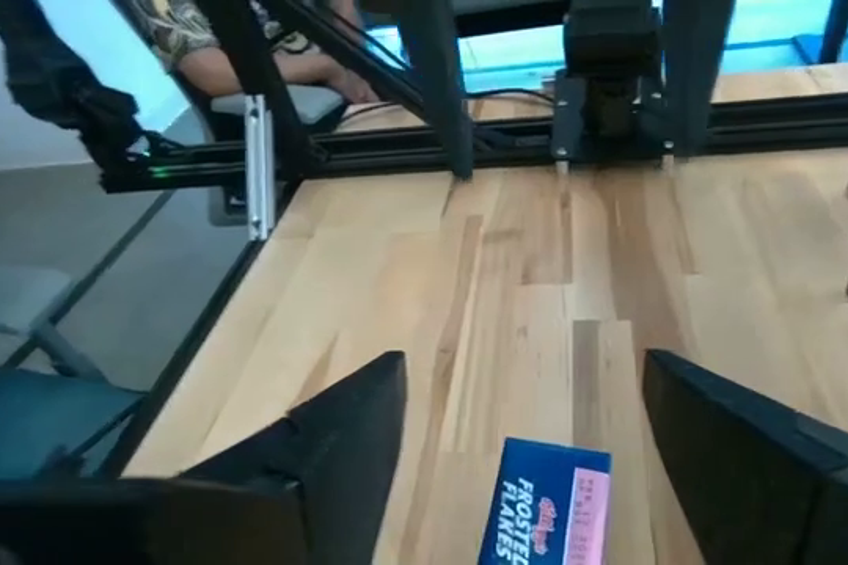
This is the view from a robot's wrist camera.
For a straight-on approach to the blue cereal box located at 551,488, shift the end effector 0.01 m to the right and 0.08 m down.
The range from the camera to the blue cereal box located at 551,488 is 0.19 m.
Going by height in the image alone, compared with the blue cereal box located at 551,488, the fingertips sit higher.
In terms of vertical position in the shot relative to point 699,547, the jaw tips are further up.
